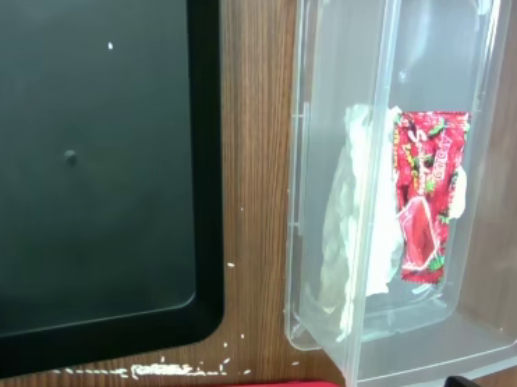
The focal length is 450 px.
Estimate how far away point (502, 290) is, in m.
0.389
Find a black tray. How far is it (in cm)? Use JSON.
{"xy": [49, 121], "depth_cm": 28.7}
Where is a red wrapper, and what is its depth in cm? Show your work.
Position in the image: (431, 132)
Edge pixels: (406, 280), (434, 111)
Size in pixels = √((434 - 406)² + (280 - 111)²) = 171 px
Real size ≈ 13.0 cm
Depth = focal length · real size / size in pixels = 450 · 13.0 / 171 = 34.2 cm
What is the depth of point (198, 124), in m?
0.318
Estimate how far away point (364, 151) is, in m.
0.274
